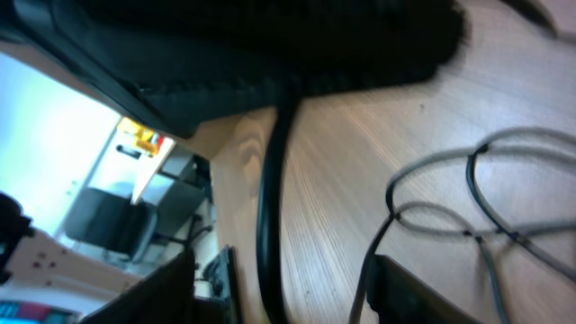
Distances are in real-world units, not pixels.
Prompt: Length of the straight line joining the spot at (20, 141) and the spot at (13, 164)?
Response: ~0.20 m

Prompt: Roughly how much farther back than the spot at (199, 117) is the spot at (20, 141)?
Response: ~2.19 m

Prompt: which is nearer, the spot at (13, 164) or the spot at (285, 194)
Response: the spot at (285, 194)

Prompt: Is the spot at (76, 130) nearer the camera than the spot at (247, 81) is? Reply YES or NO.
Response: NO

Prompt: is the spot at (120, 173) further away than 2 m from cam
Reply YES or NO.
Response: YES

Prompt: what's the real distance the spot at (285, 194) to the spot at (76, 130)
Response: ~2.53 m

